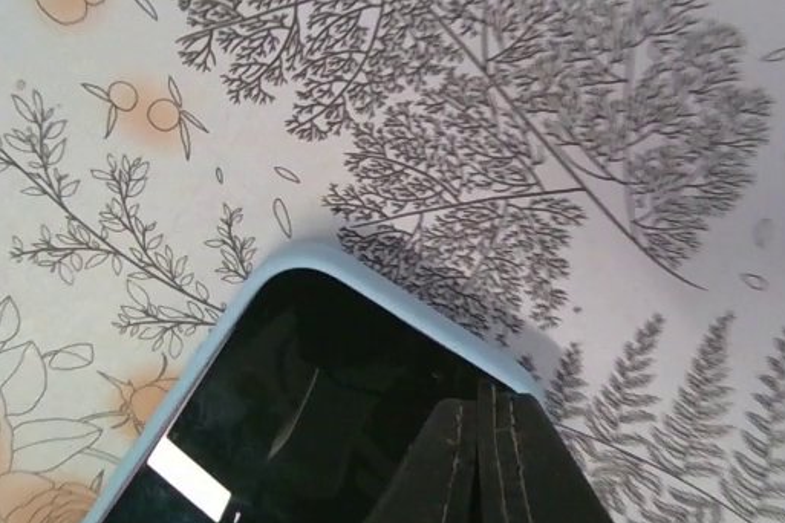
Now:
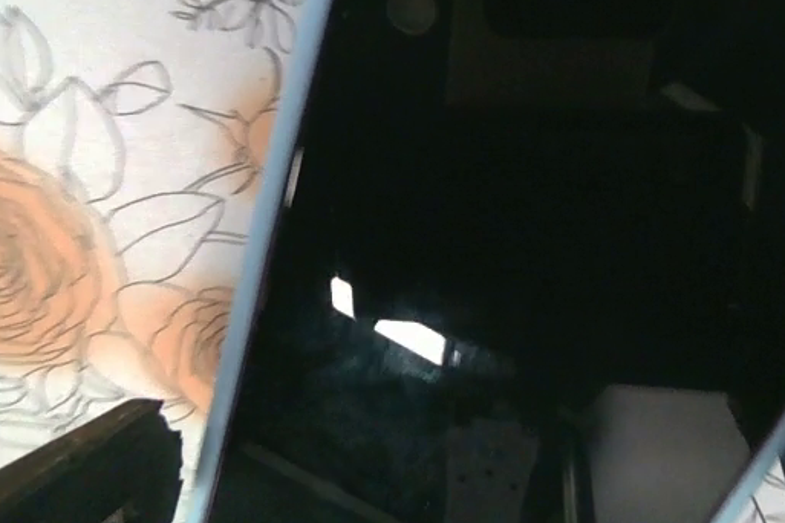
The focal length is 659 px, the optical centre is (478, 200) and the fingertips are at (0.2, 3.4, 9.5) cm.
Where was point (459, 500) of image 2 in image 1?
out of view
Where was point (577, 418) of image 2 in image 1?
out of view
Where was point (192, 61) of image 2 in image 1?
[113, 349]
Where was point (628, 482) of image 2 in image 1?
out of view
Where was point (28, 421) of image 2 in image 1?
out of view
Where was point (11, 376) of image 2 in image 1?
out of view
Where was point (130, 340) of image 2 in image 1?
out of view
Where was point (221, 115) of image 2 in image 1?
[120, 382]
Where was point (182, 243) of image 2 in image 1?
[63, 451]
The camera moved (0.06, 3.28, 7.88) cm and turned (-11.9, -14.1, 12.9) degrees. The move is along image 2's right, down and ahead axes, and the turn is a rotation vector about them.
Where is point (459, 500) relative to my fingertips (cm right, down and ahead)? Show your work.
Same point in image 1: out of view, so can't triangulate
Depth by eye ~ 10.3 cm
Right of the camera = (x - centre x) * depth / focal length = (459 - 478) * 10.3 / 659 = -0.3 cm
Down from the camera = (y - centre y) * depth / focal length = (500 - 200) * 10.3 / 659 = 4.7 cm
From the fingertips = (right, down, depth) - fingertips = (-0.3, 4.7, 10.3) - (0.2, 3.4, 9.5) = (-0.5, 1.3, 0.8) cm
Between the fingers? maybe
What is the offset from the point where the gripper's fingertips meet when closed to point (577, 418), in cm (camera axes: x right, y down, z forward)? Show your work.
Same point in image 1: out of view, so can't triangulate
Depth by eye ~ 9.6 cm
Right of the camera = (x - centre x) * depth / focal length = (577 - 478) * 9.6 / 659 = 1.4 cm
Down from the camera = (y - centre y) * depth / focal length = (418 - 200) * 9.6 / 659 = 3.2 cm
From the fingertips = (right, down, depth) - fingertips = (1.4, 3.2, 9.6) - (0.2, 3.4, 9.5) = (1.2, -0.2, 0.1) cm
Between the fingers? yes
